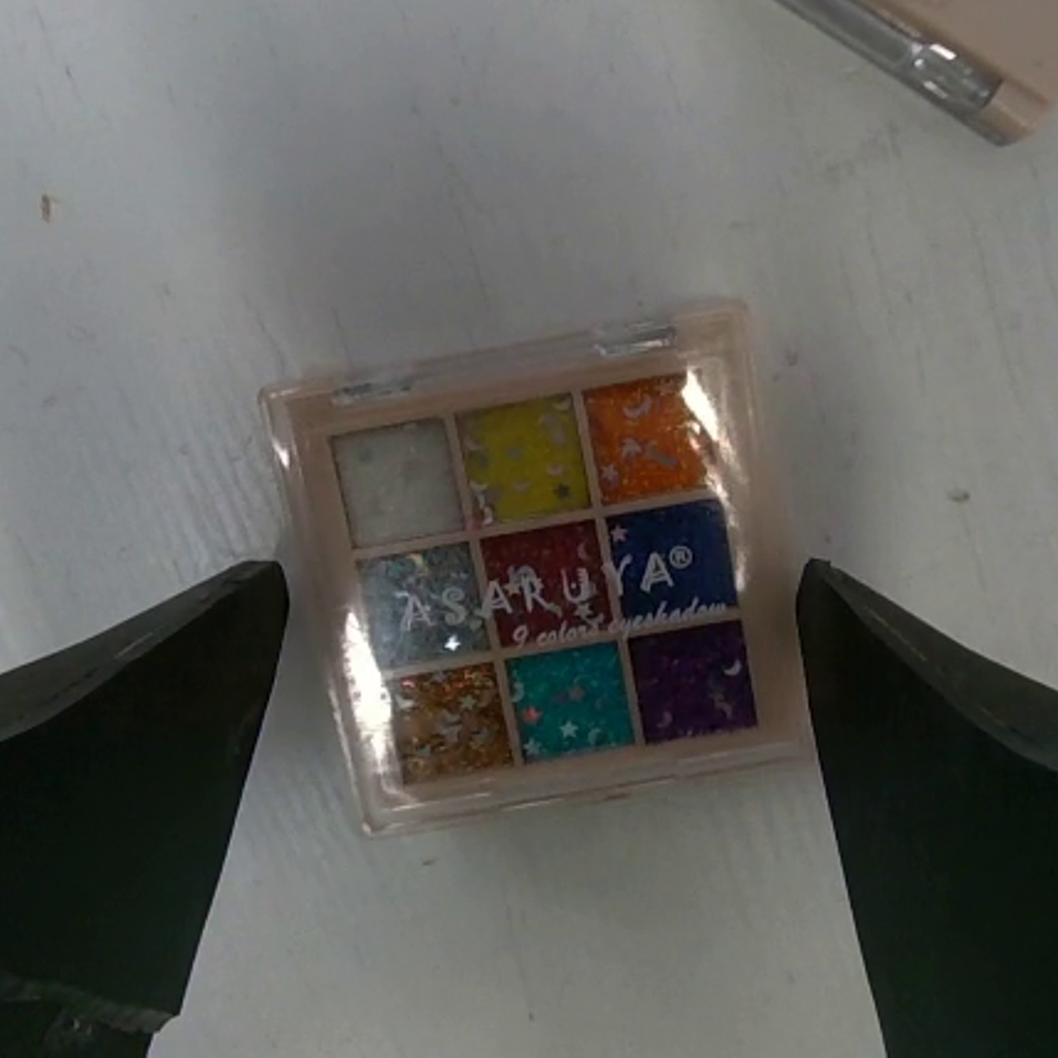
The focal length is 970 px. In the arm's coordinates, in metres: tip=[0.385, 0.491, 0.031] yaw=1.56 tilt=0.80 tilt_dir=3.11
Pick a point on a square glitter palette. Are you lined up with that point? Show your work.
Square glitter palette: pixel (537, 525)
Where the gripper would land, going straight down: (538, 586)
Gap right in the image ≈ 0.000 m
Gap up in the image ≈ 0.010 m
Image right, in the arm's axes = (cos(yaw), sin(yaw)) = (cos(1.56), sin(1.56)) = (0.011, 1.000)
Image up, in the arm's axes = (-sin(yaw), cos(yaw)) = (-1.000, 0.011)
Move = gap right × image right + gap up × image up = 0.000 × (0.011, 1.000) + 0.010 × (-1.000, 0.011) = (-0.010, 0.000) m
New position = tip + move = (0.385, 0.491) + (-0.010, 0.000) = (0.375, 0.491) m
Distance to move = √((-0.010)² + 0.000²) = 0.010 m
Lined up (within 0.02 m)? 0.010 < 0.02, so yes
